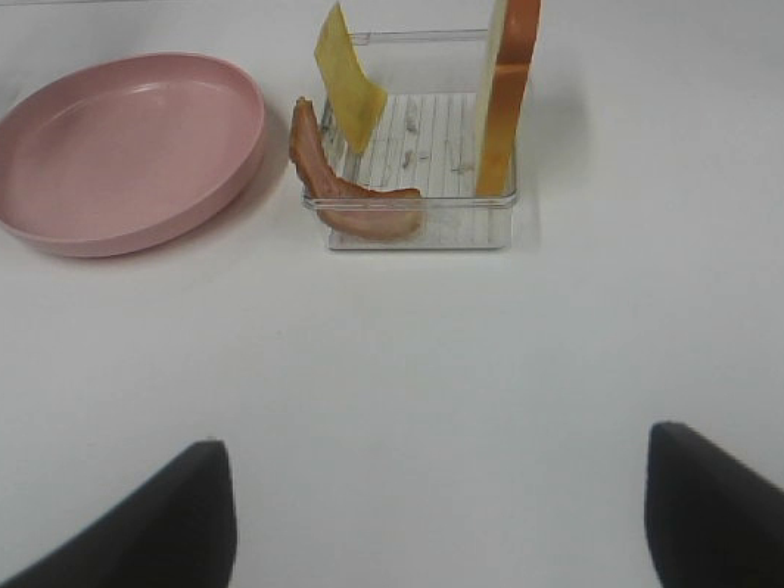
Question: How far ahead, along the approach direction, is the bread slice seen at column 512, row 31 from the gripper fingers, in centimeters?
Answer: about 33.8 cm

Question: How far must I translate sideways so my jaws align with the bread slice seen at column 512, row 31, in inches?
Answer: right 2.1 in

